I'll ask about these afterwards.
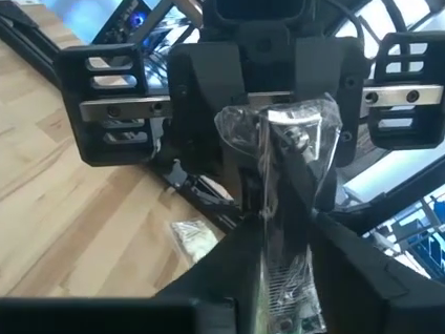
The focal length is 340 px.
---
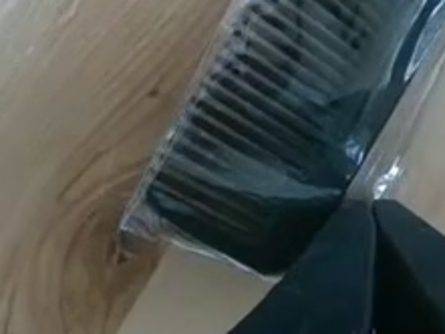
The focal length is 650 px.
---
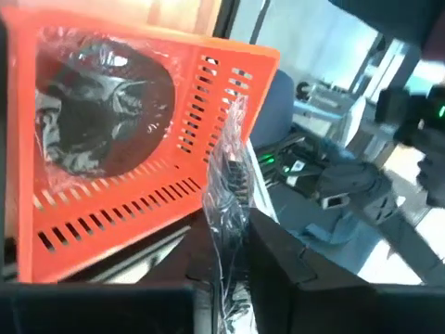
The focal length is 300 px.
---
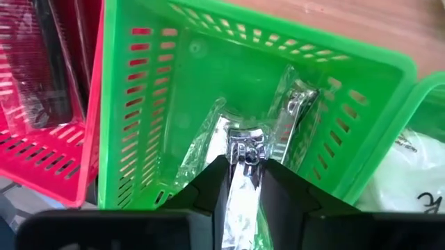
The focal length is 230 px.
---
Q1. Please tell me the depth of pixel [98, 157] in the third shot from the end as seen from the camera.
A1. 9.3 cm

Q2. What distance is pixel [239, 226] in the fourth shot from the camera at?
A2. 10.3 cm

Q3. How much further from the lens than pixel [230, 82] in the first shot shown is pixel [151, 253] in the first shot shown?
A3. 40.7 cm

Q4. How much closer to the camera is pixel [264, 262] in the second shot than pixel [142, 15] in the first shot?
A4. 218.9 cm

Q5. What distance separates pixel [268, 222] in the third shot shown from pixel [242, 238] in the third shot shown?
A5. 0.9 cm

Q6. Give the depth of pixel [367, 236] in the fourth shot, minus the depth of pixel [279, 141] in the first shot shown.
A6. -5.0 cm

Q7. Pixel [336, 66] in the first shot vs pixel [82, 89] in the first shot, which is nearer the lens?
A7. Pixel [336, 66] in the first shot

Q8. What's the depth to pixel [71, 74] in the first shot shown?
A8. 15.9 cm

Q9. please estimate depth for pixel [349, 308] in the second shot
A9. 6.8 cm

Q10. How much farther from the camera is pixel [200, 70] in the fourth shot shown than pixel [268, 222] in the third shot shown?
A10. 5.2 cm

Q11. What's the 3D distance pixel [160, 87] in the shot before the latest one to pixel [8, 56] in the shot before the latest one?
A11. 11.4 cm

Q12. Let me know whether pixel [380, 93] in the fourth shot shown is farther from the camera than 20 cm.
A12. No

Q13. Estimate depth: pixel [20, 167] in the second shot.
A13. 9.2 cm

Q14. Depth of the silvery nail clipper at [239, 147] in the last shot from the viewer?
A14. 9.4 cm

